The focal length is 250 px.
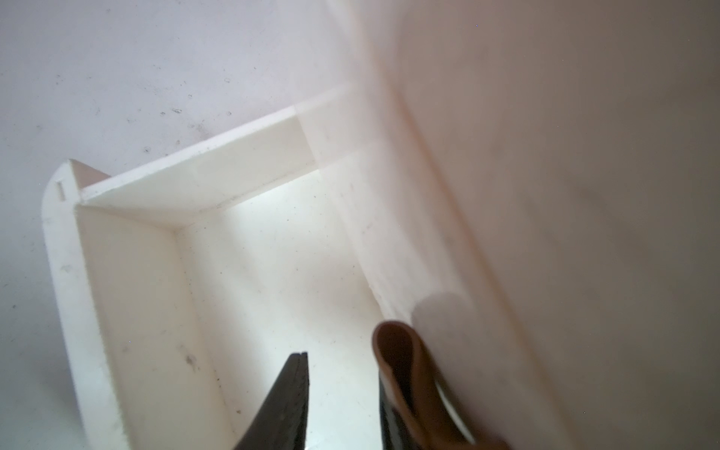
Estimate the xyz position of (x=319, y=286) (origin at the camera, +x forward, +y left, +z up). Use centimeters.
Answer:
(17.3, 2.0, -3.9)

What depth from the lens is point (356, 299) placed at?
0.17m

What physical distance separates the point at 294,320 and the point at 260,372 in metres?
0.04

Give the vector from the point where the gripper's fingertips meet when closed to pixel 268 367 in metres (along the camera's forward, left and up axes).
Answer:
(0.069, 0.052, -0.036)

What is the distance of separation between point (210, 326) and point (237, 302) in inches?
0.83

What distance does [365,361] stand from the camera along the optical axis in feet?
0.55

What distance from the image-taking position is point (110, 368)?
0.09 metres

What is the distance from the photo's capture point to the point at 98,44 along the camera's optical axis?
0.22m

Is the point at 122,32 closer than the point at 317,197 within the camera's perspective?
No

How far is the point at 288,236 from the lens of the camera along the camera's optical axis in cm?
17.6

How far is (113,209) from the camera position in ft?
0.39

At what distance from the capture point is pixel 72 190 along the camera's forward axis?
0.340 ft

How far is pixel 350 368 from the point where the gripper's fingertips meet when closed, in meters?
0.08

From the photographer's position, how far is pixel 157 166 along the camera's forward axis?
0.11 metres

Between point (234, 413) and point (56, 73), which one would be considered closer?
point (234, 413)

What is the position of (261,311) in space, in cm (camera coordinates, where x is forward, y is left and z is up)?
(16.9, 5.8, -5.4)

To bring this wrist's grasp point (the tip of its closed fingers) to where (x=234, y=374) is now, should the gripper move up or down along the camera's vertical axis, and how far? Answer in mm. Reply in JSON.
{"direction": "down", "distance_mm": 39}

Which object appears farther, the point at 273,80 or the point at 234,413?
the point at 273,80

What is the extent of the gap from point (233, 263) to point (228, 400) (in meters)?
0.08

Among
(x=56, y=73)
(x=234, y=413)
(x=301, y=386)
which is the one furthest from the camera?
(x=56, y=73)

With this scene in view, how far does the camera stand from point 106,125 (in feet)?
0.68

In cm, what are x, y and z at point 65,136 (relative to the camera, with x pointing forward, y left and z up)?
(20.4, 23.0, 6.7)

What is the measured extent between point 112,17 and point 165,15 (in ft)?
0.15

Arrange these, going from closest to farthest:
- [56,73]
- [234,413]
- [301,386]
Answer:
[301,386] < [234,413] < [56,73]
